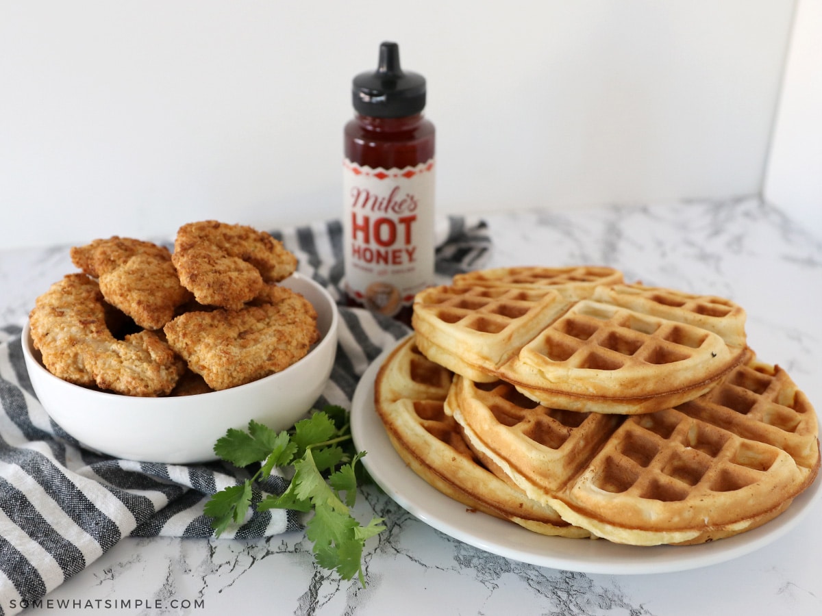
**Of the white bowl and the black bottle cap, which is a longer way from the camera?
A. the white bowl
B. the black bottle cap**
B.

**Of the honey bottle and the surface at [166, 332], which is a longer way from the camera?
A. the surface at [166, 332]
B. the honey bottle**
B.

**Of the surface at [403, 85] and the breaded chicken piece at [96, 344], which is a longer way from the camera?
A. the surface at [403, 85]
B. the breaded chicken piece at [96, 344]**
A.

